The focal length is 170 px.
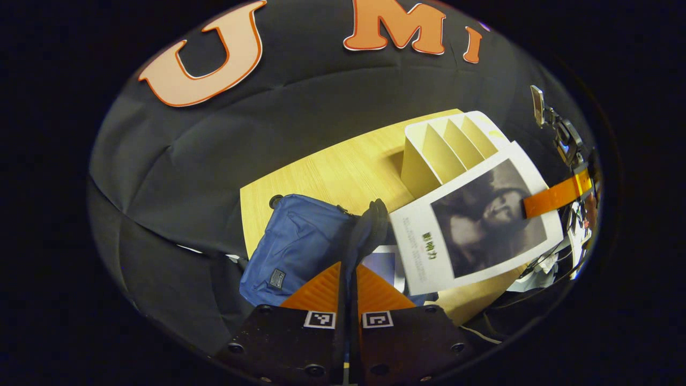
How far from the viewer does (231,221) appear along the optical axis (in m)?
0.578

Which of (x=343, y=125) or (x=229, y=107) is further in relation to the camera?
(x=343, y=125)

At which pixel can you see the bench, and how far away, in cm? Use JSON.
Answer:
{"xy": [343, 171], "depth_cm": 54.8}

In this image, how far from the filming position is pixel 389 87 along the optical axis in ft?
1.356

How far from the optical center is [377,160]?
0.551m

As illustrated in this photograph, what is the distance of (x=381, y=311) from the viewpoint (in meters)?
0.071

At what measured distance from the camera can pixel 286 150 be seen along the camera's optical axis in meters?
0.529

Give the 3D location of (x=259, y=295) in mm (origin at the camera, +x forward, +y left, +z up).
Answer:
(265, 173, -238)

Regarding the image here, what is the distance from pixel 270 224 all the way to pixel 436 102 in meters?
0.804

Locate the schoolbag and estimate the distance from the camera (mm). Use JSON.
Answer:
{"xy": [300, 241], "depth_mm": 345}

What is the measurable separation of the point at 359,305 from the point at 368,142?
1.975 feet

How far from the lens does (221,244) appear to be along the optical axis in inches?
22.07

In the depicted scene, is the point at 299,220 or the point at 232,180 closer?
the point at 299,220

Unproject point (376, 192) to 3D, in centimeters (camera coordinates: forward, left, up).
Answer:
(48.7, -10.0, 0.7)

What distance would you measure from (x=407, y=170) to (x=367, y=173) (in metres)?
0.139

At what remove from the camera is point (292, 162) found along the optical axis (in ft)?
1.966

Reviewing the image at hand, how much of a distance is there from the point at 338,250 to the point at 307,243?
0.067 meters

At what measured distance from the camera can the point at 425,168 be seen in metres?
0.333

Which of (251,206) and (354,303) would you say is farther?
(251,206)

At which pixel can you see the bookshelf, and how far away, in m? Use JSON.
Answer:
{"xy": [445, 145], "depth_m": 0.329}
